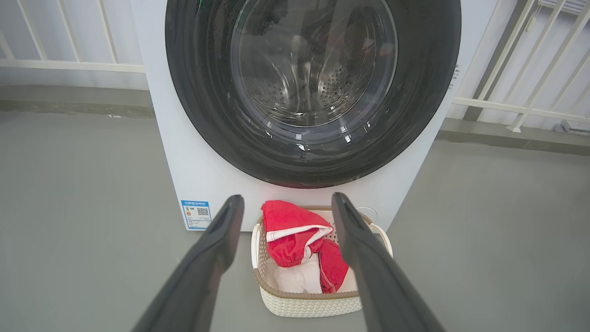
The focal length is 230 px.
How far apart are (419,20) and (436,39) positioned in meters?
0.04

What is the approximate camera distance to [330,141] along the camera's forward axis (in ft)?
1.65

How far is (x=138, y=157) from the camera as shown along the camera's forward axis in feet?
2.59

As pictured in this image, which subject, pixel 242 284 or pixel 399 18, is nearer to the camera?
pixel 399 18

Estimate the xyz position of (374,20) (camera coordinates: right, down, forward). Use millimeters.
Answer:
(136, -273, 382)

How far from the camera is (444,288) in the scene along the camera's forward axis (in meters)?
0.66

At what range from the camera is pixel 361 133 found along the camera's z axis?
1.614 feet

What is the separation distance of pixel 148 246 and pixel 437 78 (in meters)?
0.74

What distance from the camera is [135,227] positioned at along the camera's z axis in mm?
579

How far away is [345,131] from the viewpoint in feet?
1.62

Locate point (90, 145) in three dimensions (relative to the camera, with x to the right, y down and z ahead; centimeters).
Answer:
(-74.5, -11.0, 77.4)

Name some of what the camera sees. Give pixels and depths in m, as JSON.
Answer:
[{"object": "basket", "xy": [318, 305], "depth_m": 0.445}]

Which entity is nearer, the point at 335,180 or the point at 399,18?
the point at 399,18

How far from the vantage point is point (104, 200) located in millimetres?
615

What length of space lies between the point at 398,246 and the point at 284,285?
0.43 metres

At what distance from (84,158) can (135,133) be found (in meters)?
0.22

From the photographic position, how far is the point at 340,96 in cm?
46.7

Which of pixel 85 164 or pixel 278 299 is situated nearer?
pixel 278 299
